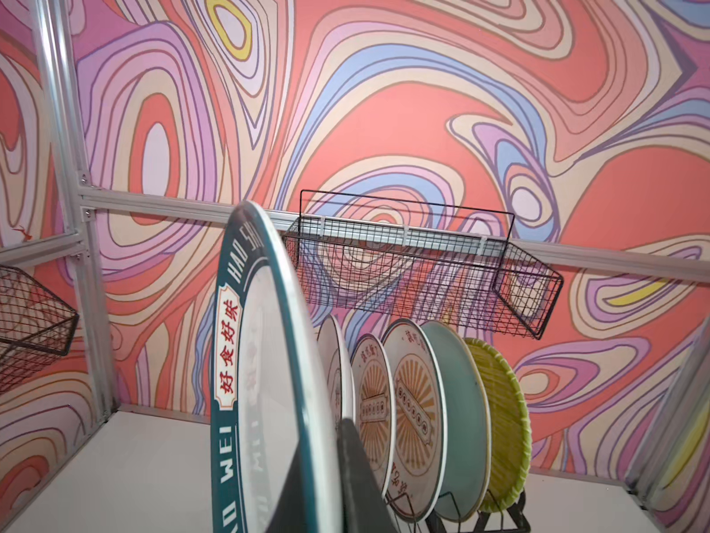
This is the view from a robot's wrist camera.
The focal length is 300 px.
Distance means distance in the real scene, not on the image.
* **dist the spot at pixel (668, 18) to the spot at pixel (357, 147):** 48.9 centimetres.
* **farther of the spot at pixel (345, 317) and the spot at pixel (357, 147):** The spot at pixel (345, 317).
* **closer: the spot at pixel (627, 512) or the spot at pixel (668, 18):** The spot at pixel (668, 18).
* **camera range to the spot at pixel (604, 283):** 61.2 centimetres.
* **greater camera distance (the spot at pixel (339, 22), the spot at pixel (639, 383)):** The spot at pixel (639, 383).
